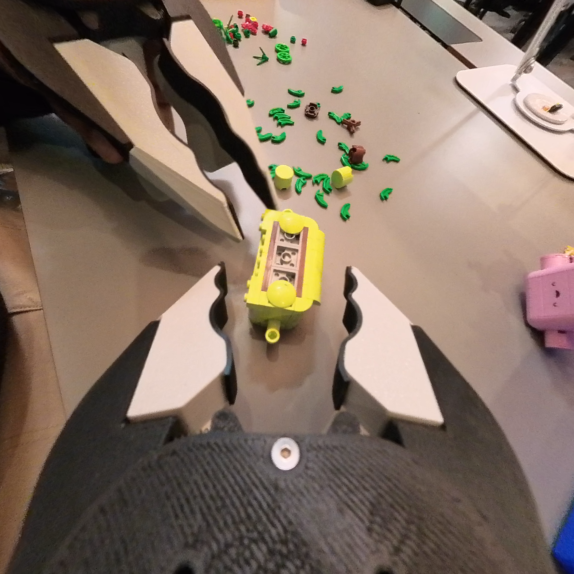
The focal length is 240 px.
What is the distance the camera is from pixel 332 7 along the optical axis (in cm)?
38.6

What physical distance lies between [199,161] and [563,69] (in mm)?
3730

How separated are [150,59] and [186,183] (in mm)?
82

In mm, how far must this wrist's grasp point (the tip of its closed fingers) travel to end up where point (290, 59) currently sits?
304

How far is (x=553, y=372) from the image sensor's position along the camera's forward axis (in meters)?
0.182

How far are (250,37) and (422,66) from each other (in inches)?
9.73

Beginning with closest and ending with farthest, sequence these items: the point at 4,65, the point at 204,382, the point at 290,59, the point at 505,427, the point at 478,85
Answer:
the point at 204,382 < the point at 4,65 < the point at 505,427 < the point at 290,59 < the point at 478,85

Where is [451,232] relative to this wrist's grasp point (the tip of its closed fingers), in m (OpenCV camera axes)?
(0.154, -0.036, 0.073)

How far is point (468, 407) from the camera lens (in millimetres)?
62

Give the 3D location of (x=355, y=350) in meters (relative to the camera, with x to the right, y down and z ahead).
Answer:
(0.022, 0.021, 0.078)

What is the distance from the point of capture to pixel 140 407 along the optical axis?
0.062 metres

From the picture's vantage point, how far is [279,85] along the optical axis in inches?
10.95

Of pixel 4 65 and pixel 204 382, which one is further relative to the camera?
pixel 4 65

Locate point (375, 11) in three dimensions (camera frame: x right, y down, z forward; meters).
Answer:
(0.149, -0.463, 0.405)

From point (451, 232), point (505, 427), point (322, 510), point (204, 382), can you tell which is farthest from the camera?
point (451, 232)

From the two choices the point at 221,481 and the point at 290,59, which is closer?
the point at 221,481

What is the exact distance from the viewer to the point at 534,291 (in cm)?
19.1

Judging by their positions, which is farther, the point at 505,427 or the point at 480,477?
the point at 505,427

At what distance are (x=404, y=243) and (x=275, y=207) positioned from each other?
4.90 inches

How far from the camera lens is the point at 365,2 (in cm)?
41.4

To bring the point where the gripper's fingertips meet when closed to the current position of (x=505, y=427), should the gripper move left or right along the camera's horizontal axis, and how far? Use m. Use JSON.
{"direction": "right", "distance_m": 0.145}

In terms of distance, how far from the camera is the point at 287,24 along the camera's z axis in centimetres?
34.0

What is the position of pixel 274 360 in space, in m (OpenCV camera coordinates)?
(-0.008, 0.047, 0.155)

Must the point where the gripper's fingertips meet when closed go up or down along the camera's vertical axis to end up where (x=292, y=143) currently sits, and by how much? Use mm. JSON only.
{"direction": "up", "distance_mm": 130}

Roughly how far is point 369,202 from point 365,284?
14.4cm

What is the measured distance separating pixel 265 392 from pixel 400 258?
5.97 inches

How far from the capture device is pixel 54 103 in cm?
9.8
